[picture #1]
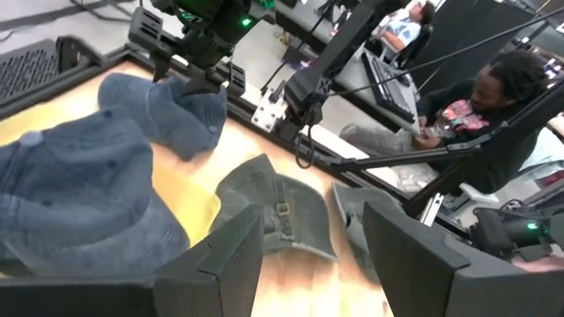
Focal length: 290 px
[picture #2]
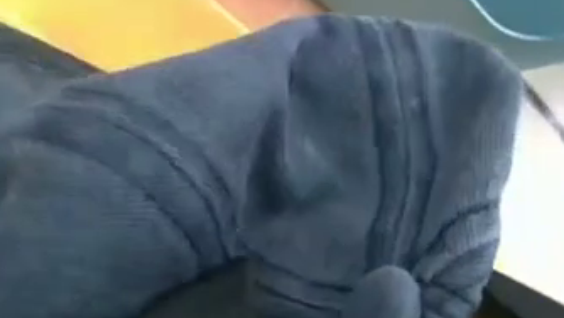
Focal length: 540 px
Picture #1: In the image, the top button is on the left.
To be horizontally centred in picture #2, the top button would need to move left.
